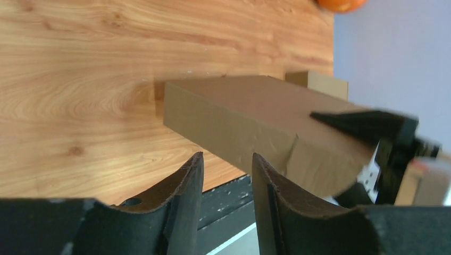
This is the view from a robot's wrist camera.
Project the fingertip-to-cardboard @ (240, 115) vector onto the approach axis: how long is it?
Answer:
Roughly 0.081 meters ahead of the tips.
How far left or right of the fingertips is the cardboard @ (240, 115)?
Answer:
0.012 meters to the right or so.
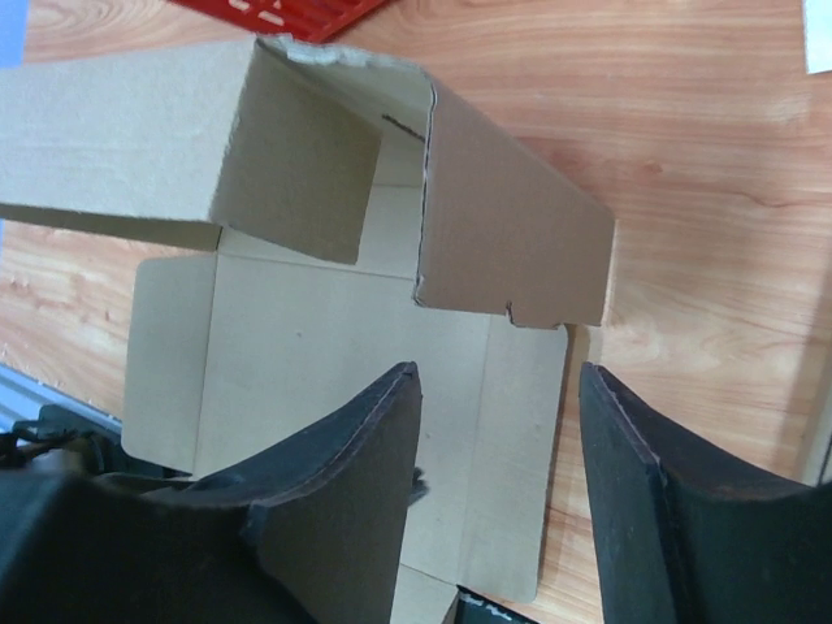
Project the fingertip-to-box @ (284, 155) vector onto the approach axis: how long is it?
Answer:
Roughly 0.070 meters ahead of the tips.
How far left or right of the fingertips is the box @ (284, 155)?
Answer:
0.063 meters to the left or so.
